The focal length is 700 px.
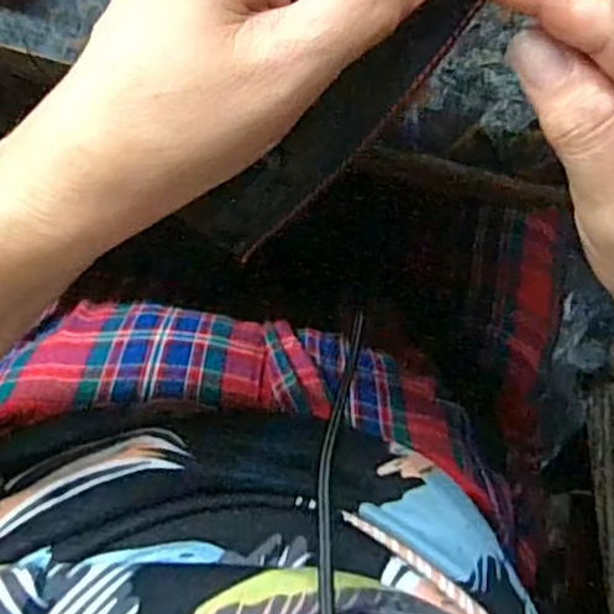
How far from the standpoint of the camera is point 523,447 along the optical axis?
47.4 centimetres

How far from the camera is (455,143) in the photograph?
250mm

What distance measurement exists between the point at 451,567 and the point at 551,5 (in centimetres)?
22.8

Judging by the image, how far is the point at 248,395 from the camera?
0.333m

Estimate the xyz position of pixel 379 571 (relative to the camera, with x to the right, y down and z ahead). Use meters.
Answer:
(0.028, 0.095, 0.290)

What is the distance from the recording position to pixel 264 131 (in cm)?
16.5

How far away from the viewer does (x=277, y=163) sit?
424 mm

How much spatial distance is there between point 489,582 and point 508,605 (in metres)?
0.015

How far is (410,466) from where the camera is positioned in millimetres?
315

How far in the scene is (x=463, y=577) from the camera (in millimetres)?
304

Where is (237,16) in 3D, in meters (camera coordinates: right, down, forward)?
(-0.016, -0.068, 0.152)

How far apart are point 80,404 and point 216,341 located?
0.066 meters

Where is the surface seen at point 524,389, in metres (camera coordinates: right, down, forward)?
(0.142, 0.049, 0.474)

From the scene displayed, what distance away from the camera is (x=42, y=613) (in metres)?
0.227

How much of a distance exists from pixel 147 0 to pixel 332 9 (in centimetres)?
4.4

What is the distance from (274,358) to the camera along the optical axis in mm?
346
